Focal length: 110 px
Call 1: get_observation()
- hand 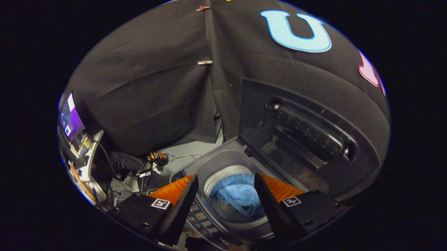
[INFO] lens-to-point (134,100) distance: 56.5 centimeters
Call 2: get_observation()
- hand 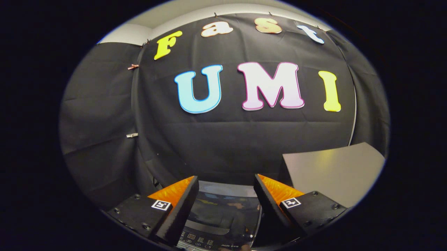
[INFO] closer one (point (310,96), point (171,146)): Point (310,96)
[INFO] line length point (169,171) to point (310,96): 121.2 centimeters
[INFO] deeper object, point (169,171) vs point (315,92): Point (169,171)
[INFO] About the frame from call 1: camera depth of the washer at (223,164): 34.2 centimeters
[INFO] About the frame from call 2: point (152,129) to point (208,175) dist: 58.9 centimeters
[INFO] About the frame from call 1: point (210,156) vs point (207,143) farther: Point (207,143)
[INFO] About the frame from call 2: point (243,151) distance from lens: 65.2 centimeters
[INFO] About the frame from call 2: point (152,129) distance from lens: 75.8 centimeters
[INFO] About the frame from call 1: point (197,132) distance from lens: 112.1 centimeters
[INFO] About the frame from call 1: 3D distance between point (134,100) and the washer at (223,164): 74.8 centimeters
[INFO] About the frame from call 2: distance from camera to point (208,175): 75.6 centimeters
